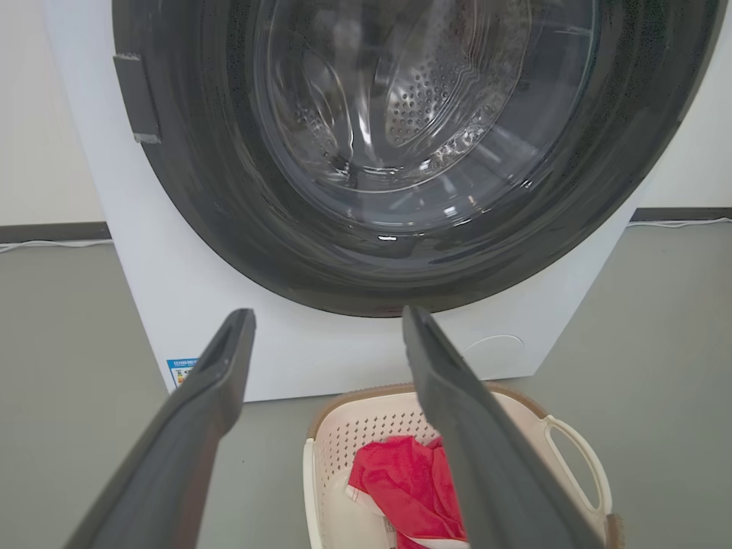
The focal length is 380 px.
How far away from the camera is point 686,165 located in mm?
1004

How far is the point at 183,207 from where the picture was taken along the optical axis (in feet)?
1.054

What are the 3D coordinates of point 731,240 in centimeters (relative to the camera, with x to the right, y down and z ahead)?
(101.5, -9.5, 108.3)

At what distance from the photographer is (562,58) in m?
0.345

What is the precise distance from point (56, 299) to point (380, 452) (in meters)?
0.743

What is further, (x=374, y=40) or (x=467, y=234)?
(x=467, y=234)

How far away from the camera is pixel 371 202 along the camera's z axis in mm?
405

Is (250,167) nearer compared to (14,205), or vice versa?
(250,167)

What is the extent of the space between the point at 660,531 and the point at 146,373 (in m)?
0.777

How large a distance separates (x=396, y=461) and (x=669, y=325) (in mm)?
670

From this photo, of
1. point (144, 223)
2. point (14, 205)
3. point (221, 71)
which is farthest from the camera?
point (14, 205)

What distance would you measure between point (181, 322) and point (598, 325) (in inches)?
30.16

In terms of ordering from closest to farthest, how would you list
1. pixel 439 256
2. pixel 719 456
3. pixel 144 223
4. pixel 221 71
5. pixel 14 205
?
pixel 221 71 < pixel 144 223 < pixel 439 256 < pixel 719 456 < pixel 14 205

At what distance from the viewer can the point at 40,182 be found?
0.839m

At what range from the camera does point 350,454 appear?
0.505m

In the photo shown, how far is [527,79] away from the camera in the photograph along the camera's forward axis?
0.369m

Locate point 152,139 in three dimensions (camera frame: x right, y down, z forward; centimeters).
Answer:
(-16.7, -10.6, 27.5)

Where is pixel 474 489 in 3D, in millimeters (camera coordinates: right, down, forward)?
(19, 37, 67)

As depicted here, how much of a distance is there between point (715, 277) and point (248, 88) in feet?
3.743

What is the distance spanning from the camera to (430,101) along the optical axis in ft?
1.224

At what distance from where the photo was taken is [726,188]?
3.583 feet

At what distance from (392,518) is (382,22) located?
507 mm

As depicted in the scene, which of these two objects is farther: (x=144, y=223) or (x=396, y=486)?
(x=396, y=486)
